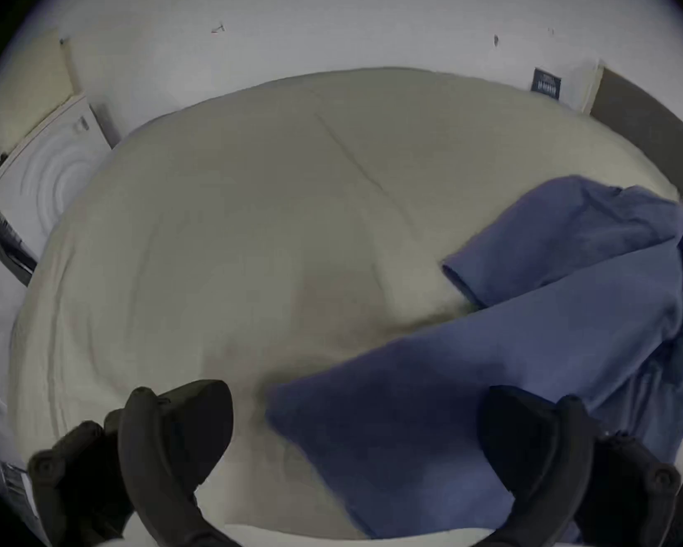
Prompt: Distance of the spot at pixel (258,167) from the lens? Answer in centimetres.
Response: It's about 21.3 centimetres away.

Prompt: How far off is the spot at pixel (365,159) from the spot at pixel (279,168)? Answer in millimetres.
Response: ~81 millimetres

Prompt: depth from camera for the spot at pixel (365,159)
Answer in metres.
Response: It's 0.201 metres away.

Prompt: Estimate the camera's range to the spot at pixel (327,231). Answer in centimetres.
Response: 15.4 centimetres or so.

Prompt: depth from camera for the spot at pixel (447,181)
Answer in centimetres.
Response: Roughly 17.7 centimetres.

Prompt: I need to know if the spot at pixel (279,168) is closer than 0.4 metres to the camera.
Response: Yes.

